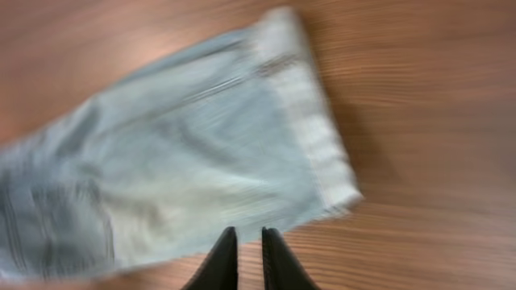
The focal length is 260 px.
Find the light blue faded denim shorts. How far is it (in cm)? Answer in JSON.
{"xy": [197, 151], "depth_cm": 29.5}
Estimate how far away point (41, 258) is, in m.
0.40
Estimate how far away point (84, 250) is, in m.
0.38
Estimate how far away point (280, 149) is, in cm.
26.2
